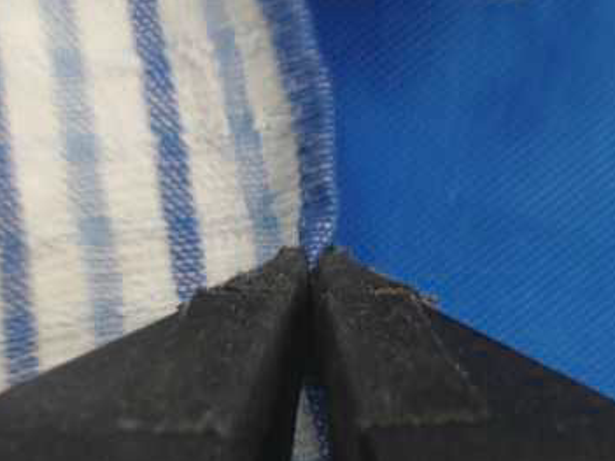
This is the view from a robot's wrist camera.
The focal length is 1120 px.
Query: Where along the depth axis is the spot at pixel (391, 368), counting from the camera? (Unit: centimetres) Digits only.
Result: 10.1
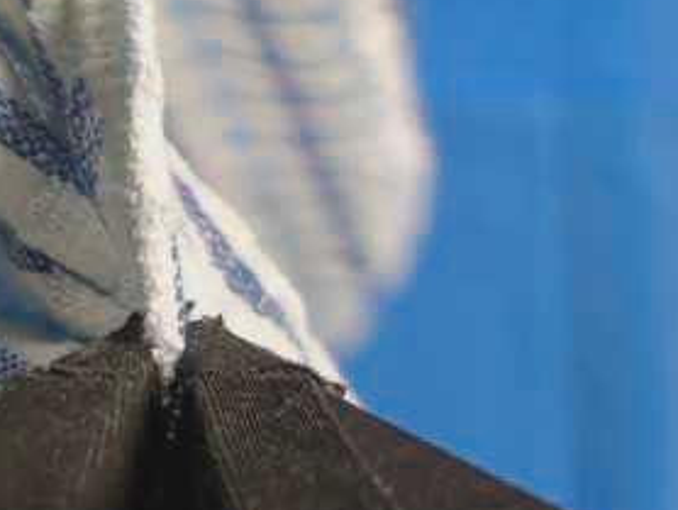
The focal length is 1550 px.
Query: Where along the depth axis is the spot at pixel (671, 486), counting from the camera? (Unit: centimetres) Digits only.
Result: 50.6
